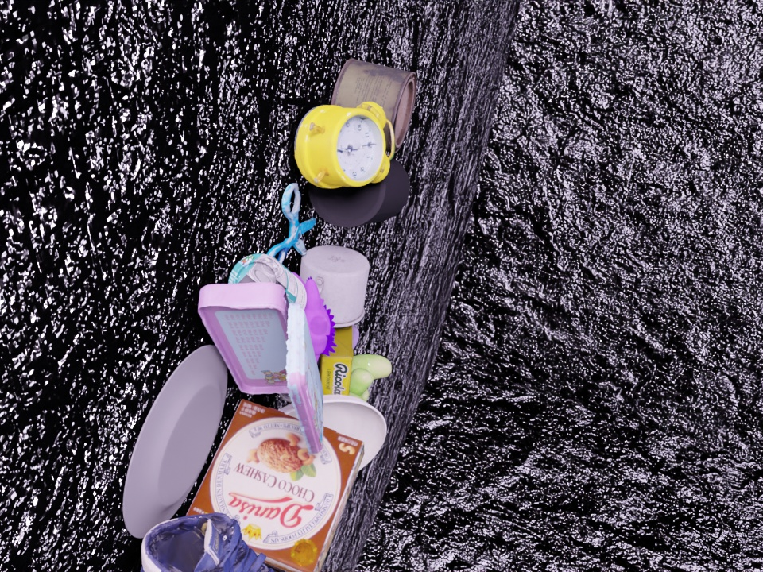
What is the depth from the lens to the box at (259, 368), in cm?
65.6
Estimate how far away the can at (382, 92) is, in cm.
81.3
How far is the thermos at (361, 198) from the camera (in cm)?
87.3
